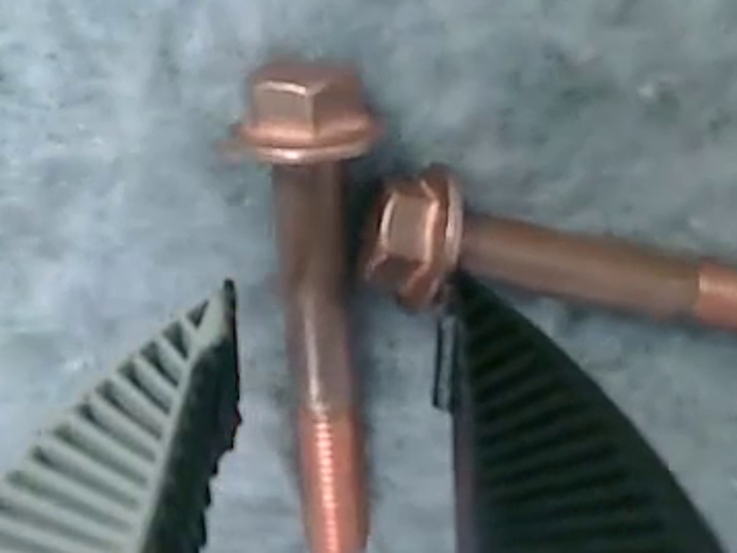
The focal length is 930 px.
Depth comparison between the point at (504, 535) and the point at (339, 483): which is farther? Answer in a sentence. Between the point at (339, 483) and the point at (504, 535), the one that lies farther from the camera is the point at (339, 483).
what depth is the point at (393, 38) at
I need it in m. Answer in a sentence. Measured from the camera, the point at (393, 38) is 0.127 metres away.
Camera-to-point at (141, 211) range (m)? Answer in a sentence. Looking through the camera, the point at (141, 211) is about 0.132 metres away.
